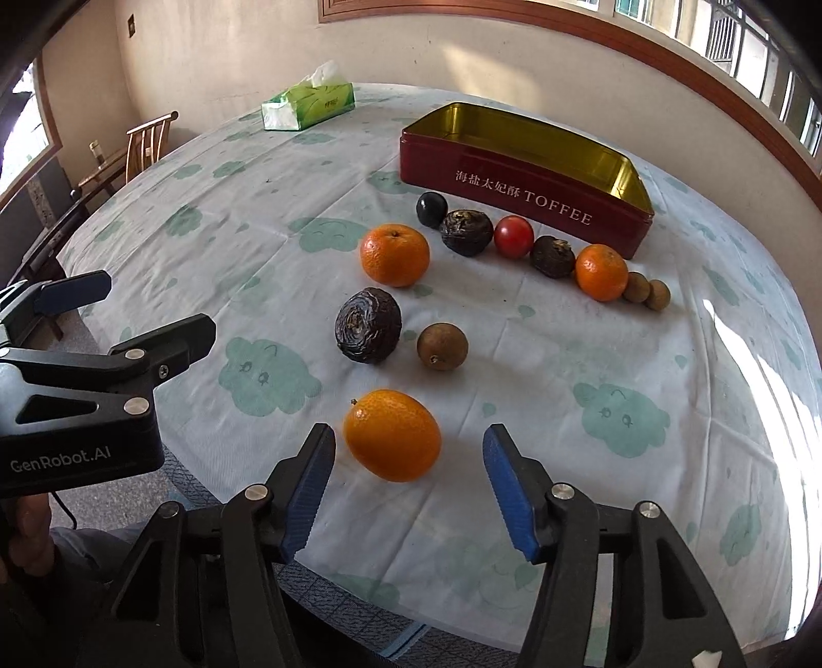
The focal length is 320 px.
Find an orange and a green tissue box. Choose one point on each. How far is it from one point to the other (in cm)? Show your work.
Orange: pixel (392, 434), depth: about 11.6 cm
Green tissue box: pixel (303, 105), depth: about 34.8 cm
Gap across the image: about 42.0 cm
Depth gap = 34.8 - 11.6 = 23.2 cm
Total distance = sqrt(gap across the image^2 + depth gap^2) = sqrt(42.0^2 + 23.2^2) = 48.0 cm
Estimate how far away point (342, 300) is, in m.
0.190
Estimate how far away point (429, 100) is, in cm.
47.9
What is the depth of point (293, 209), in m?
0.246
